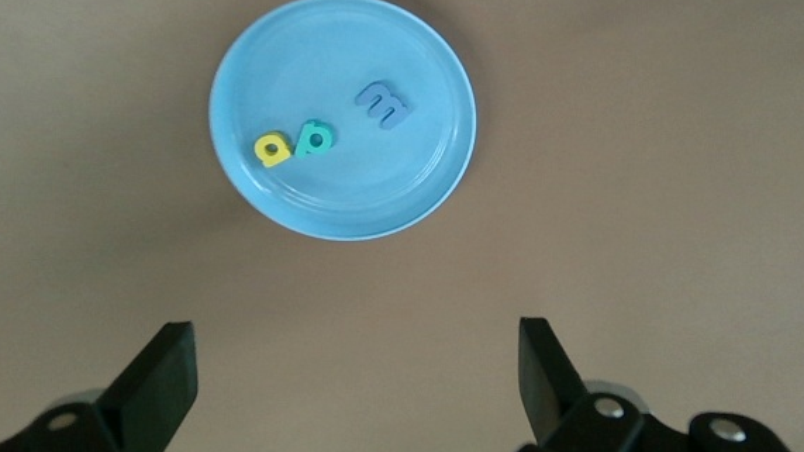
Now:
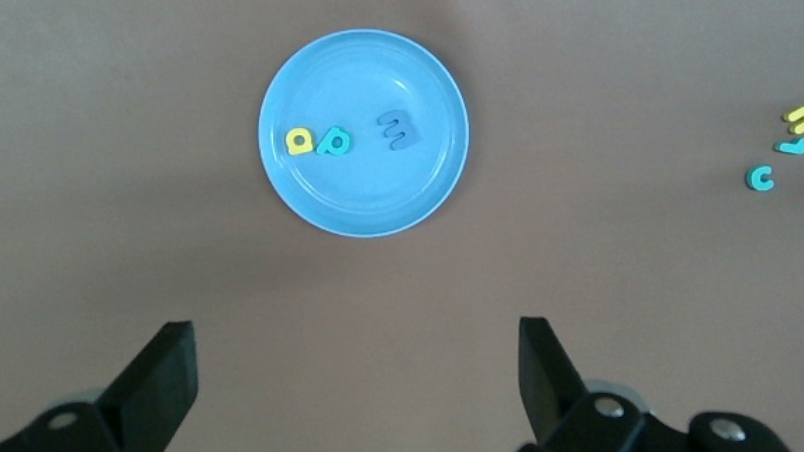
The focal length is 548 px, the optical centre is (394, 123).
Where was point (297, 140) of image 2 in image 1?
[269, 149]
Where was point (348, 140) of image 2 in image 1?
[328, 133]
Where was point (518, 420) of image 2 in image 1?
[599, 355]
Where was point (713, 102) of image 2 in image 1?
out of view
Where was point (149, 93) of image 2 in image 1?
[80, 141]
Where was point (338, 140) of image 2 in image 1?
[317, 137]
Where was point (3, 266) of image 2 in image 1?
[17, 347]
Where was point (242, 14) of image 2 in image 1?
[146, 18]
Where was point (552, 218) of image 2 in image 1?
[598, 152]
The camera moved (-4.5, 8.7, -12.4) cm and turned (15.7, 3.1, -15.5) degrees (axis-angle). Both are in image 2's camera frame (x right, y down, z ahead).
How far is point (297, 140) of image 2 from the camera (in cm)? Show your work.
In image 1: (269, 149)
Lens distortion: small
With the camera's turn undone = (269, 149) rotated by (-15.7, -3.1, 15.5) degrees = (208, 263)
Disparity in y = 263 − 140 = 123 px
Pixels from centre = 263 − 123 = 140 px
Depth = (focal length × move down − pixels from centre × move ahead) / disparity = (548 × 8.7 − 140 × (-12.4)) / 123 = (4767.6 − (-1736)) / 123 = 6503.6 / 123 = 52.9 cm
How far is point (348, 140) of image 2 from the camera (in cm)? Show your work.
In image 1: (328, 133)
Lens distortion: small
With the camera's turn undone = (328, 133) rotated by (-15.7, -3.1, 15.5) degrees = (273, 263)
Disparity in y = 263 − 140 = 123 px
Pixels from centre = 263 − 123 = 140 px
Depth = (focal length × move down − pixels from centre × move ahead) / disparity = (548 × 8.7 − 140 × (-12.4)) / 123 = (4767.6 − (-1736)) / 123 = 6503.6 / 123 = 52.9 cm
